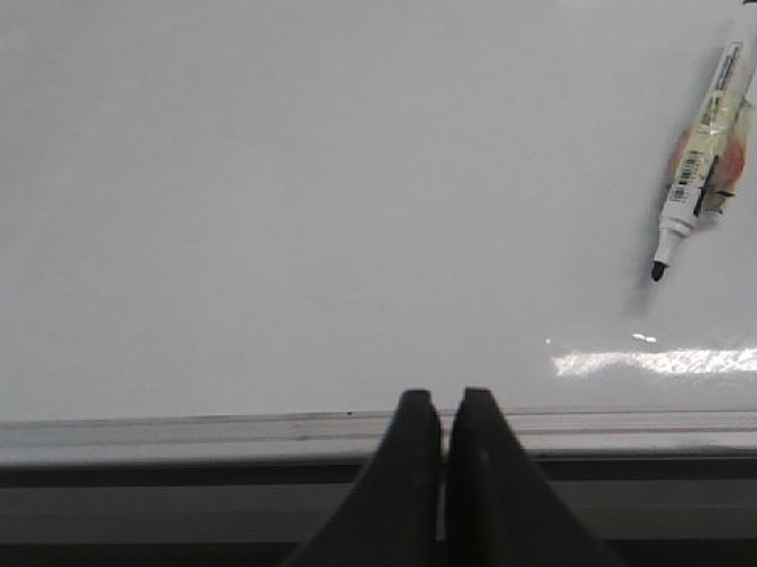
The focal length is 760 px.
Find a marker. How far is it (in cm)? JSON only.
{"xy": [712, 143], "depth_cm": 32.5}
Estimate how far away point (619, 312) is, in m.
0.33
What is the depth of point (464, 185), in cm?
35.0
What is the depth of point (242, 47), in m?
0.38
